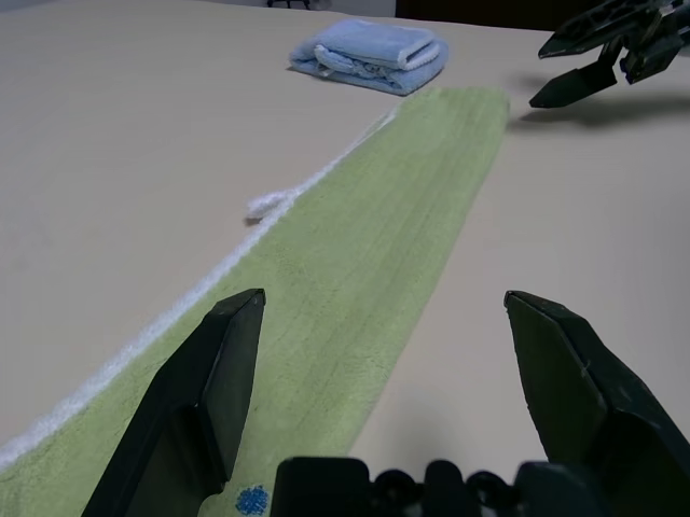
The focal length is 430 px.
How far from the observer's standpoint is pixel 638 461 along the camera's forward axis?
70mm

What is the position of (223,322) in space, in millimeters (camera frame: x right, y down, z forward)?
(-27, 13, 94)

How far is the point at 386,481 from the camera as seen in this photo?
0.066 m

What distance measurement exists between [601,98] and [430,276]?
27.3 cm

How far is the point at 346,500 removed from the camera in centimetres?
6.1

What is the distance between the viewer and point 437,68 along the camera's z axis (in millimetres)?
369

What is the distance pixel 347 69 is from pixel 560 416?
341 mm

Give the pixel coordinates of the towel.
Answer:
[366, 270]

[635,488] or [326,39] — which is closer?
[635,488]

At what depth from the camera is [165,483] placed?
0.071m

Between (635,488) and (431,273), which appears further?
(431,273)

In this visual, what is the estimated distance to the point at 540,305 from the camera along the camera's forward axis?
102mm

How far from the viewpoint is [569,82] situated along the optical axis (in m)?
0.313

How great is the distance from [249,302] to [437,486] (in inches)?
2.50

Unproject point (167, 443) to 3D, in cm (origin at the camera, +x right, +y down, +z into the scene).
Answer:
(-3.0, 3.0, 7.1)

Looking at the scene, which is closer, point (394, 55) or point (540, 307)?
point (540, 307)

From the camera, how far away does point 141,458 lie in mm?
65

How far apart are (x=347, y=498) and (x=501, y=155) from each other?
0.933 ft
